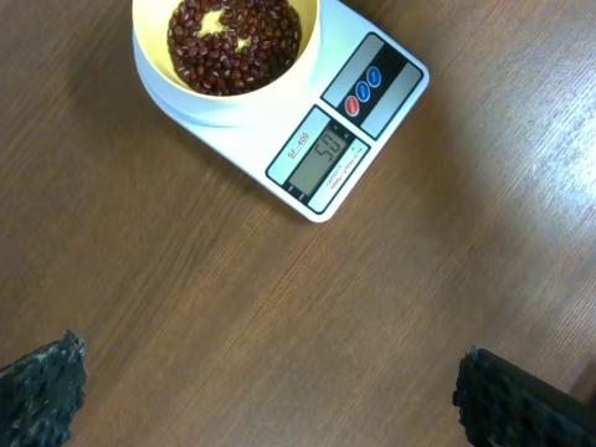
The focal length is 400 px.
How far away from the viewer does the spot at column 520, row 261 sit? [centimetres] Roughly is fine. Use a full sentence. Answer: In this image, the depth of the spot at column 520, row 261 is roughly 33 centimetres.
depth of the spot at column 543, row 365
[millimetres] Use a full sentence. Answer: The spot at column 543, row 365 sits 326 millimetres from the camera.
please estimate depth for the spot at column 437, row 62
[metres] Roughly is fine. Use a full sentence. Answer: From where the picture was taken, the spot at column 437, row 62 is about 0.34 metres away.
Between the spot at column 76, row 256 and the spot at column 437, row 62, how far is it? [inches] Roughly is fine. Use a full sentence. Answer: From the spot at column 437, row 62 to the spot at column 76, row 256 it is 13 inches.
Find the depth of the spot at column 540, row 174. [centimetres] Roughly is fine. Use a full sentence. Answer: Along the camera's viewing axis, the spot at column 540, row 174 is 34 centimetres out.
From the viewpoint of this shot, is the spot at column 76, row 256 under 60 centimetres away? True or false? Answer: true
